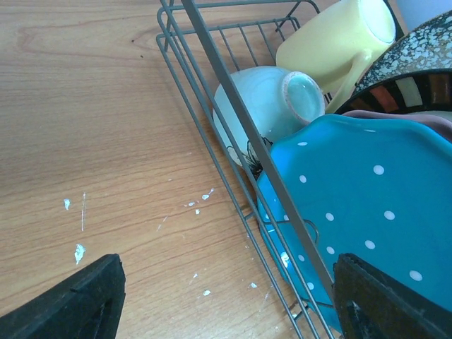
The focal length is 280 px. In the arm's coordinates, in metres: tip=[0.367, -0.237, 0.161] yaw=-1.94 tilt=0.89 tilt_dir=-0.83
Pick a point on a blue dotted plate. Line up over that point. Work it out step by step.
Blue dotted plate: at (369, 179)
Where the gripper would land: (137, 268)
Error right in the picture: about 0.117 m
Error up in the picture: about 0.056 m
Picture right, in the arm's axes = (cos(yaw), sin(yaw)) = (cos(-1.94), sin(-1.94)) = (-0.361, -0.933)
Picture up, in the arm's axes = (-sin(yaw), cos(yaw)) = (0.933, -0.361)
Move = error right * picture right + error up * picture up = 0.117 * (-0.361, -0.933) + 0.056 * (0.933, -0.361) = (0.010, -0.129) m
Target = tip + move = (0.367, -0.237) + (0.010, -0.129) = (0.377, -0.366) m
Length of the move = sqrt(0.010^2 + (-0.129)^2) = 0.129 m
Lined up before the move (within 0.02 m)? 0.129 >= 0.02, so no
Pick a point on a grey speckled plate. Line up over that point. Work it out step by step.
Grey speckled plate: at (424, 49)
Where the gripper would land: (137, 268)
Error right in the picture: about 0.208 m
Error up in the picture: about 0.191 m
Picture right, in the arm's axes = (cos(yaw), sin(yaw)) = (cos(-1.94), sin(-1.94)) = (-0.361, -0.933)
Picture up, in the arm's axes = (-sin(yaw), cos(yaw)) = (0.933, -0.361)
Move = error right * picture right + error up * picture up = 0.208 * (-0.361, -0.933) + 0.191 * (0.933, -0.361) = (0.103, -0.263) m
Target = tip + move = (0.367, -0.237) + (0.103, -0.263) = (0.470, -0.500) m
Length of the move = sqrt(0.103^2 + (-0.263)^2) = 0.282 m
Lined up before the move (within 0.02 m)? 0.282 >= 0.02, so no
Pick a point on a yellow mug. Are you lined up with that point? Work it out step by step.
Yellow mug: at (335, 47)
Where the gripper would land: (137, 268)
Error right in the picture: about 0.145 m
Error up in the picture: about 0.203 m
Picture right, in the arm's axes = (cos(yaw), sin(yaw)) = (cos(-1.94), sin(-1.94)) = (-0.361, -0.933)
Picture up, in the arm's axes = (-sin(yaw), cos(yaw)) = (0.933, -0.361)
Move = error right * picture right + error up * picture up = 0.145 * (-0.361, -0.933) + 0.203 * (0.933, -0.361) = (0.137, -0.209) m
Target = tip + move = (0.367, -0.237) + (0.137, -0.209) = (0.504, -0.446) m
Length of the move = sqrt(0.137^2 + (-0.209)^2) = 0.250 m
Lined up (within 0.02 m)? 0.250 >= 0.02, so no
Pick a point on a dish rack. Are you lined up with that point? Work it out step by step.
Dish rack: at (270, 37)
Where the gripper would land: (137, 268)
Error right in the picture: about 0.141 m
Error up in the picture: about 0.294 m
Picture right, in the arm's axes = (cos(yaw), sin(yaw)) = (cos(-1.94), sin(-1.94)) = (-0.361, -0.933)
Picture up, in the arm's axes = (-sin(yaw), cos(yaw)) = (0.933, -0.361)
Move = error right * picture right + error up * picture up = 0.141 * (-0.361, -0.933) + 0.294 * (0.933, -0.361) = (0.223, -0.238) m
Target = tip + move = (0.367, -0.237) + (0.223, -0.238) = (0.590, -0.475) m
Length of the move = sqrt(0.223^2 + (-0.238)^2) = 0.326 m
Lined up (within 0.02 m)? 0.326 >= 0.02, so no
